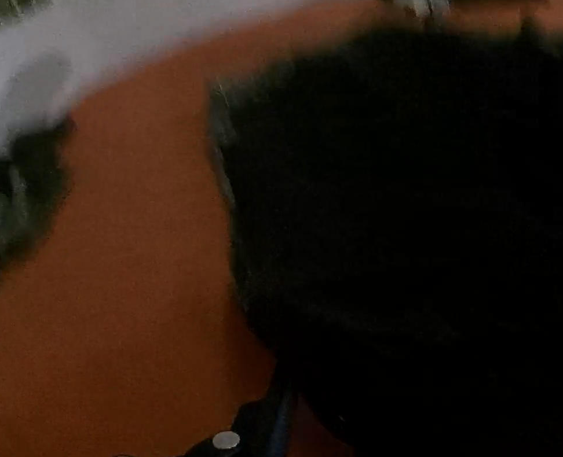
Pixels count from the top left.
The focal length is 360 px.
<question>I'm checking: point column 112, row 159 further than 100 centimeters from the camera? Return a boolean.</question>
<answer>false</answer>
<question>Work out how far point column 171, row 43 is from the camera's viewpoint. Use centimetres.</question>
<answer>The depth is 109.9 centimeters.</answer>
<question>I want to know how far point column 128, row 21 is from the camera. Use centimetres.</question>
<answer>I'd estimate 103.8 centimeters.</answer>
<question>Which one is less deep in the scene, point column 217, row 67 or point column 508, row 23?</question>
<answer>Looks like point column 508, row 23.</answer>
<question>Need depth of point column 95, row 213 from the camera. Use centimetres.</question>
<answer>It's 38.8 centimeters away.</answer>
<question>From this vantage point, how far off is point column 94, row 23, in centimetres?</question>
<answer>Close to 103.0 centimeters.</answer>
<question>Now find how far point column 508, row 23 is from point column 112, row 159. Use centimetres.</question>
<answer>It comes to 67.6 centimeters.</answer>
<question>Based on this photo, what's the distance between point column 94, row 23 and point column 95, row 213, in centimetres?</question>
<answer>That's roughly 110.2 centimeters.</answer>
